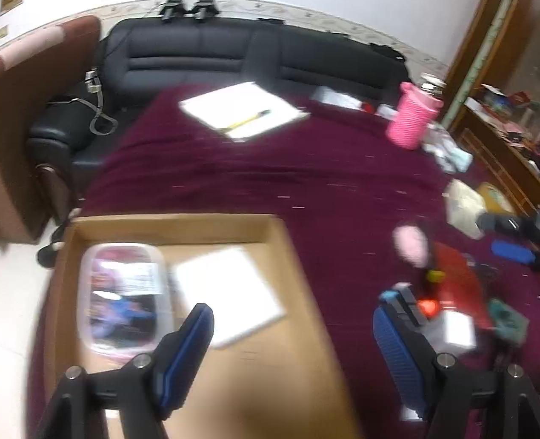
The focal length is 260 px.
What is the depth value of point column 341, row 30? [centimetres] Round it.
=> Around 128 centimetres.
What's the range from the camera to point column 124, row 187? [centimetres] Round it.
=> 29 centimetres from the camera.
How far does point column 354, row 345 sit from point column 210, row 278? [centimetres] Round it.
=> The distance is about 15 centimetres.
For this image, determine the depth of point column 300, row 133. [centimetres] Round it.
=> The camera is 47 centimetres from point column 300, row 133.
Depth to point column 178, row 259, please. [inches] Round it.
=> Roughly 10 inches from the viewpoint.
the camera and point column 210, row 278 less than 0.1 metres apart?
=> No
